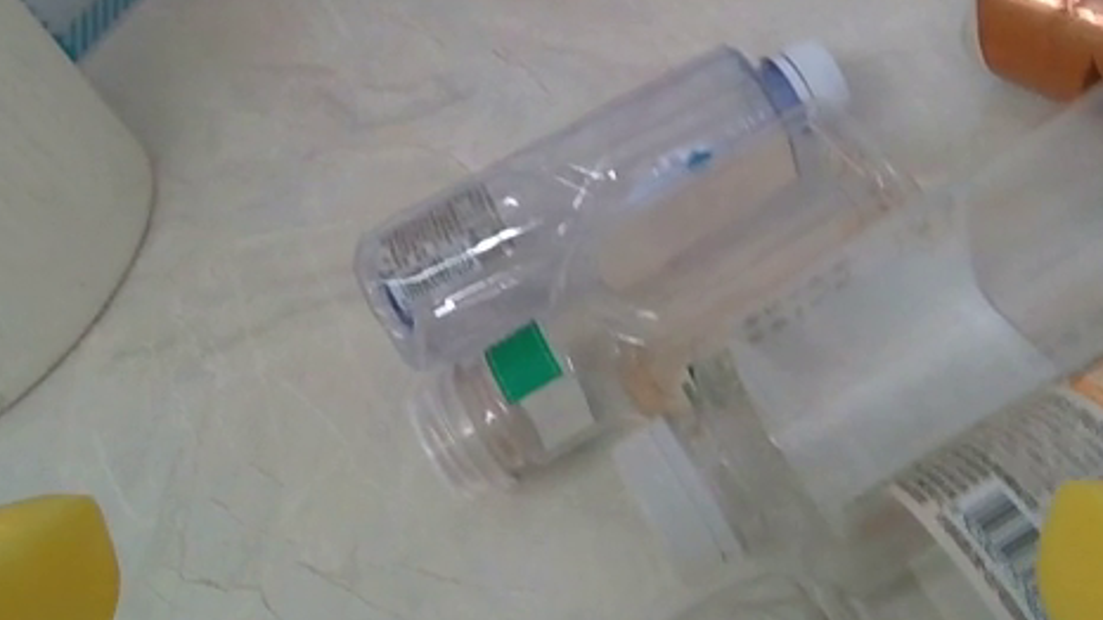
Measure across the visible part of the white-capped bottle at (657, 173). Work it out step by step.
Real size: about 17.7 cm
Edges: (380, 319), (841, 77)
Size in the image = sqrt((841 - 380)^2 + (319 - 77)^2) = 521 px
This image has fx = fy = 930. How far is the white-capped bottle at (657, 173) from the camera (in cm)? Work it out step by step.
Distance from the camera = focal length * real size / size in the image = 930 * 17.7 / 521 = 31.6 cm
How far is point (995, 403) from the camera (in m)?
0.227
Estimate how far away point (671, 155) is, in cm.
31.1
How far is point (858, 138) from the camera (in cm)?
35.1
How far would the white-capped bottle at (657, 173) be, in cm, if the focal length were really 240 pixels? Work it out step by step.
Distance from the camera = focal length * real size / size in the image = 240 * 17.7 / 521 = 8.2 cm
